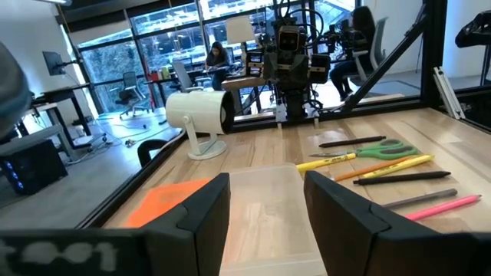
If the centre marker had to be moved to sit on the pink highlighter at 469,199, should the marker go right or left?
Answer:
Right.
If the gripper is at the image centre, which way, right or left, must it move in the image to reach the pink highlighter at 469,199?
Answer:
Right.
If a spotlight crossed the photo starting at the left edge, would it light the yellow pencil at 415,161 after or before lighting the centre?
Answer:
After.
